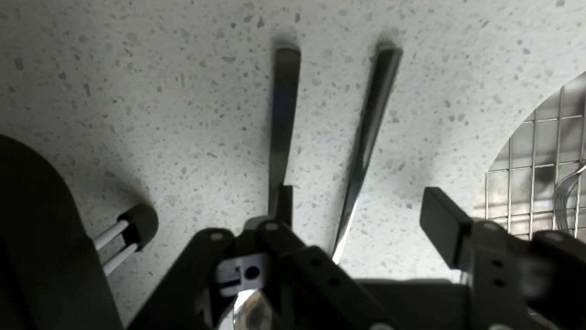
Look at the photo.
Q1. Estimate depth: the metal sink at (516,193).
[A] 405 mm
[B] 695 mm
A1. A

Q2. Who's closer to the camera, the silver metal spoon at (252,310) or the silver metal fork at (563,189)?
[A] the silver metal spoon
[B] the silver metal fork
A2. A

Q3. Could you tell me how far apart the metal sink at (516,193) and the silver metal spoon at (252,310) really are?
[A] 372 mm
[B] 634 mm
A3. A

